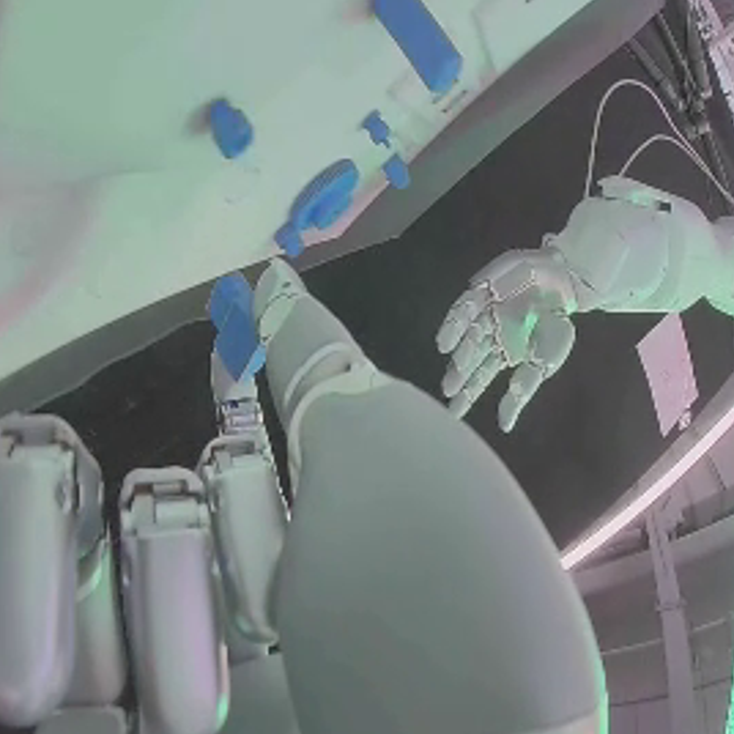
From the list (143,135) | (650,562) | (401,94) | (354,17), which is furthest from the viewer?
(650,562)

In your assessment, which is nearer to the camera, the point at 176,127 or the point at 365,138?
the point at 176,127

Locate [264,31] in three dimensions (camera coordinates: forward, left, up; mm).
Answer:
(97, 29, 85)

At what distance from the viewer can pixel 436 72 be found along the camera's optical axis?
114mm

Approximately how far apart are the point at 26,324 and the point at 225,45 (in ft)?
0.423

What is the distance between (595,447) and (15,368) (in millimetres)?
1361

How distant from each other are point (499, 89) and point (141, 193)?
1.230 ft

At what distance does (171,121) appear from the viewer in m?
0.101

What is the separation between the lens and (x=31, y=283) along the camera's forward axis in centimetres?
10.7

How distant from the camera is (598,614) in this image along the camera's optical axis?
2176mm

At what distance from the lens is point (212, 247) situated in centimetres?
22.9

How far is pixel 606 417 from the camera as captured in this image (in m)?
1.083

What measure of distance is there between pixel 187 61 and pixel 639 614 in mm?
3165

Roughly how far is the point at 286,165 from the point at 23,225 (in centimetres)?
15.0

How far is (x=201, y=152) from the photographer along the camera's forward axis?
0.126 m

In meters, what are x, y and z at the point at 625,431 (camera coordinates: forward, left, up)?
(1.081, -0.884, -0.147)

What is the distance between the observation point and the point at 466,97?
299mm

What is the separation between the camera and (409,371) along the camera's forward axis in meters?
1.031

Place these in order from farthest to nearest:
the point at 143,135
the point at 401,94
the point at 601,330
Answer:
1. the point at 601,330
2. the point at 401,94
3. the point at 143,135

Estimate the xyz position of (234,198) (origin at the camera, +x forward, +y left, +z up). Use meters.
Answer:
(0.199, 0.075, 0.080)

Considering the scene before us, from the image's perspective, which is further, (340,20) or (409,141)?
(409,141)

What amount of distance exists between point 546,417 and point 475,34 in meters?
1.056

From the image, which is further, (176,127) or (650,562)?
(650,562)
